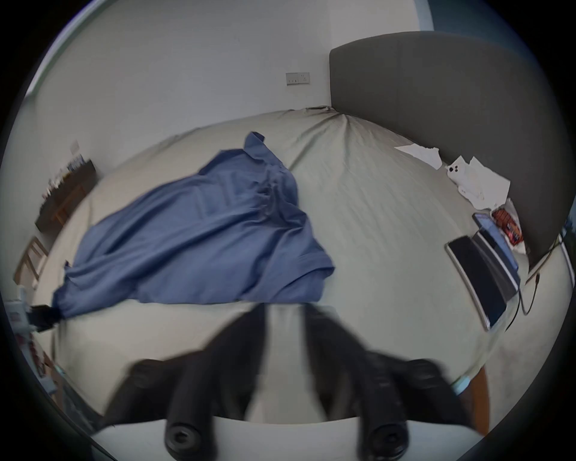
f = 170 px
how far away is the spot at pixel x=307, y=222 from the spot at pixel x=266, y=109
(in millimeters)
It comes to 1229mm.
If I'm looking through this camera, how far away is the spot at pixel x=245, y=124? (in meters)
It's roughly 0.822m from the lens.
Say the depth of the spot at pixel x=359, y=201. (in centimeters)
It's 27.3cm away.
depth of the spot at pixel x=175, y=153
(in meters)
I'd estimate 0.620m.
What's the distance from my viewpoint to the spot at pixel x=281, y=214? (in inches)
The depth is 8.6in.
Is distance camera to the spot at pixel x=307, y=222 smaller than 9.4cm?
No
